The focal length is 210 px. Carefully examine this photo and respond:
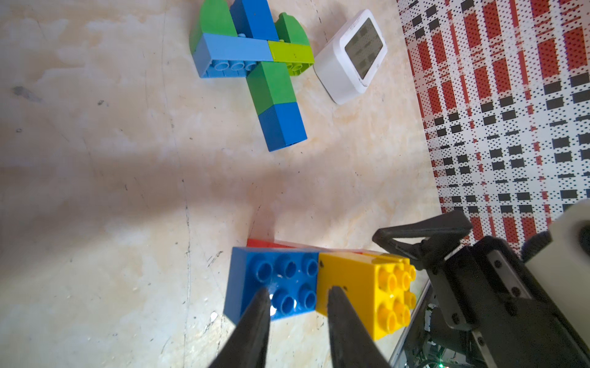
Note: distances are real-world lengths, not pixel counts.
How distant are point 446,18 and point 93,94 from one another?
2.296 feet

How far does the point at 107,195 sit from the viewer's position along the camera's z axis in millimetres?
140

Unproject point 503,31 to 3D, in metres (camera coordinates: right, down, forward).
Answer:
(0.445, -0.305, 0.447)

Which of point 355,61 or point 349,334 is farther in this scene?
point 355,61

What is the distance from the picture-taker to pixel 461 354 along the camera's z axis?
34.6 cm

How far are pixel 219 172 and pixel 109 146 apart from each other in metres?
0.077

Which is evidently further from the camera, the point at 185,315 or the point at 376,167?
the point at 376,167

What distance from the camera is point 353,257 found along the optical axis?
0.118m

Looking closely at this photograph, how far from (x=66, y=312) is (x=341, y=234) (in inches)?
10.35

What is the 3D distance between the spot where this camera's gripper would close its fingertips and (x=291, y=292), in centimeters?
1.4

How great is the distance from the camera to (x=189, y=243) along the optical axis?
169mm

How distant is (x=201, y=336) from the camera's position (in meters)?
0.168

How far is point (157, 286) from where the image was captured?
0.499 ft

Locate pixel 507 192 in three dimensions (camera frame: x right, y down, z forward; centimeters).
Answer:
(52.1, 2.4, 51.4)

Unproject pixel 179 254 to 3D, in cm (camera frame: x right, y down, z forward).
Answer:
(-9.3, 5.4, 16.4)

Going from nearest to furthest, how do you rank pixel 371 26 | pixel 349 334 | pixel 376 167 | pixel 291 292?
pixel 349 334
pixel 291 292
pixel 371 26
pixel 376 167

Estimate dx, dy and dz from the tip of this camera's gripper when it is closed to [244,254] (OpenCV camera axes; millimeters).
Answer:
(-26, -17, 5)

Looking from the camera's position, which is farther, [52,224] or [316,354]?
[316,354]

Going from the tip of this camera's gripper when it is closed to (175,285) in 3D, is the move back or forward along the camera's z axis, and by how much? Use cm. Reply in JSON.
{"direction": "forward", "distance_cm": 6.5}

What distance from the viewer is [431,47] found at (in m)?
0.541

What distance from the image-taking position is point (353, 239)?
31.0 centimetres

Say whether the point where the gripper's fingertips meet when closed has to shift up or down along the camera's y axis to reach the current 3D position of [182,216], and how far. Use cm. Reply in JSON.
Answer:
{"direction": "up", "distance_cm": 2.4}

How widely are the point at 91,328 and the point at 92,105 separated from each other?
0.444 ft

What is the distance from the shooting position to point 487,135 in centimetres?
51.0

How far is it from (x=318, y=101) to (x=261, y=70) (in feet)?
0.367

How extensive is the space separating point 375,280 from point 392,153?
1.215 ft

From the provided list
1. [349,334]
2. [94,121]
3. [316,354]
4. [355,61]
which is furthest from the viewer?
[355,61]
